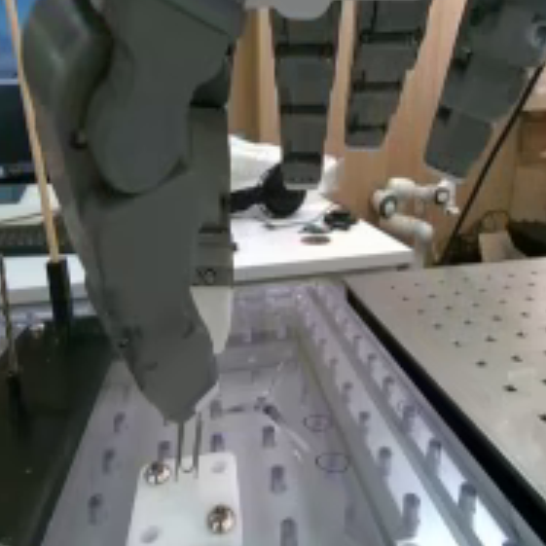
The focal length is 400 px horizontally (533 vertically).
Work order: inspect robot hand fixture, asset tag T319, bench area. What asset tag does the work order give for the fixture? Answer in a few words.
T319
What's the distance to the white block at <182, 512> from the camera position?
Approximately 0.143m.
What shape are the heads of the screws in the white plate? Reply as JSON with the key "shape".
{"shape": "round"}
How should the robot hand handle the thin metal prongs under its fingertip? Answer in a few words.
Gently, without bending them
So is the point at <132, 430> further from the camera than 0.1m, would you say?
Yes.
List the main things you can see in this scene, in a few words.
Grey robot hand, clear plastic tray, white plate, screws, white table, perforated metal surface
